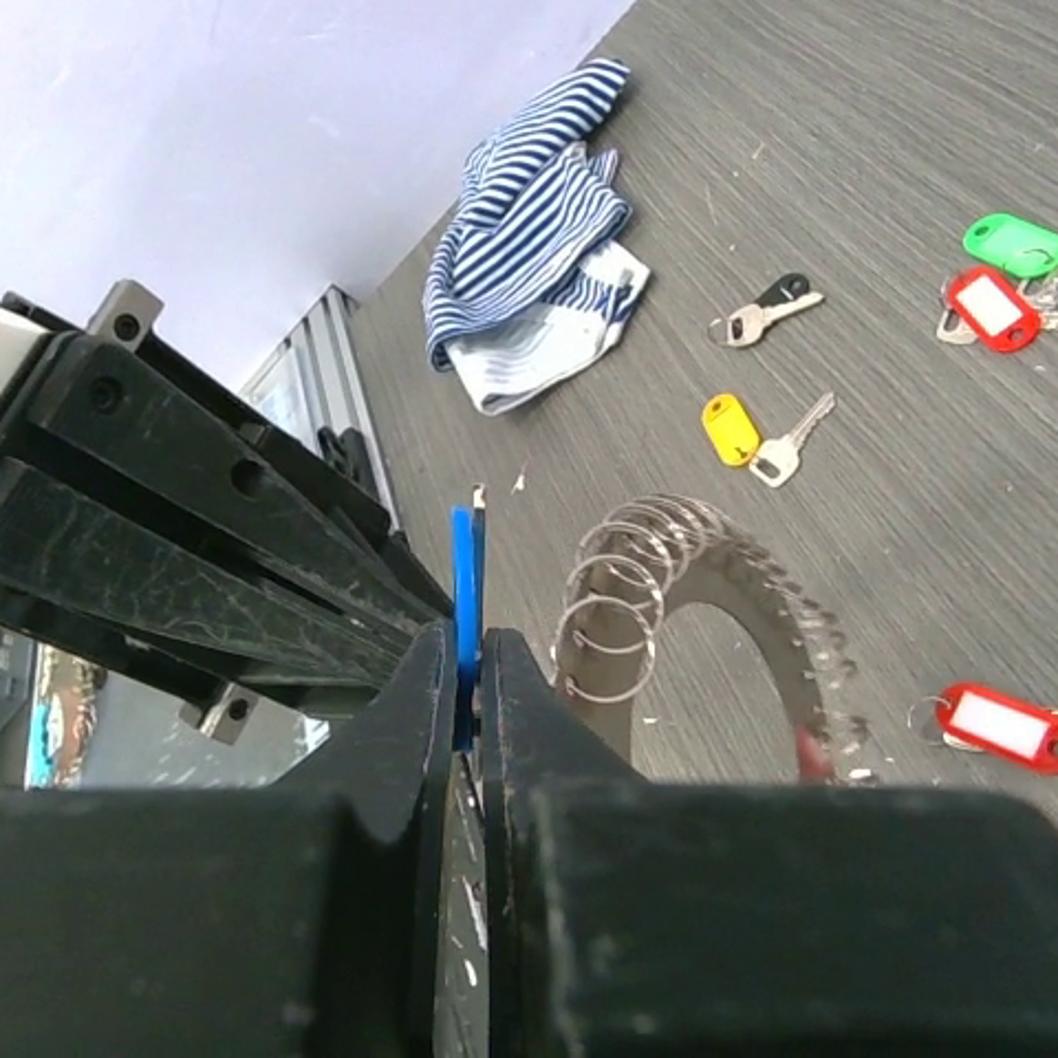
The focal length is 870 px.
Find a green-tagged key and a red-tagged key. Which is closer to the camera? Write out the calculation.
Green-tagged key: pixel (1028, 252), depth: about 37.3 cm
Red-tagged key: pixel (992, 721), depth: about 31.7 cm
Depths: 31.7 < 37.3
Answer: red-tagged key
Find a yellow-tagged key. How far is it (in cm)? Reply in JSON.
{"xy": [732, 435], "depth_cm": 44.8}
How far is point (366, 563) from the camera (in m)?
0.18
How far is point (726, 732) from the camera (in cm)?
39.5
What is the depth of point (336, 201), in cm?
79.4
